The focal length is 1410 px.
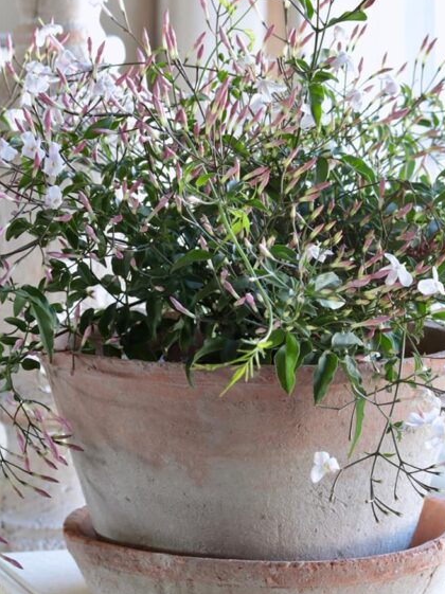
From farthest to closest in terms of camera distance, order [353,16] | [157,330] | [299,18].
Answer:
1. [299,18]
2. [157,330]
3. [353,16]

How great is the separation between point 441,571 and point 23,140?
29 centimetres

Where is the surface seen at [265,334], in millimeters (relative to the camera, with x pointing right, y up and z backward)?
(19, -16, -622)

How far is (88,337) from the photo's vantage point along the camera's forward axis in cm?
69

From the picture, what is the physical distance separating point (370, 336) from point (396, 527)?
0.11 m

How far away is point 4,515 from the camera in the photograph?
3.32 feet

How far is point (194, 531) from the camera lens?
0.66 meters

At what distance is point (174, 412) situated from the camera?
639 millimetres

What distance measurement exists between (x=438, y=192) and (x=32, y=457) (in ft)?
1.38

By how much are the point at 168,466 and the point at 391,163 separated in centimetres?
20

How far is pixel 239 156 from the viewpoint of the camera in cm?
65

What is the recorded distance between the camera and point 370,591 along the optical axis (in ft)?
2.18

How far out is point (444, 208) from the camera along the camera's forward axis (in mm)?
643

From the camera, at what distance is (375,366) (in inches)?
24.5

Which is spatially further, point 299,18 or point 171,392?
point 299,18

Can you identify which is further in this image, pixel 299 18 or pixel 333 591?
pixel 299 18

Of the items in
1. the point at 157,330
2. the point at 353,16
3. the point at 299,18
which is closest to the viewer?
the point at 353,16

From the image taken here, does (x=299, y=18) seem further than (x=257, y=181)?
Yes

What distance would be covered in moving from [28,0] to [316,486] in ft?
1.61

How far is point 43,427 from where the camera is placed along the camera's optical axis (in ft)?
2.26

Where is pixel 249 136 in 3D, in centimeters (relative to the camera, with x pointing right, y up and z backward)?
(1, 8, -68)

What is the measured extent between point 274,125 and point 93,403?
0.16 meters

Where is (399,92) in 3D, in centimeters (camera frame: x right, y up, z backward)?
(9, 10, -70)
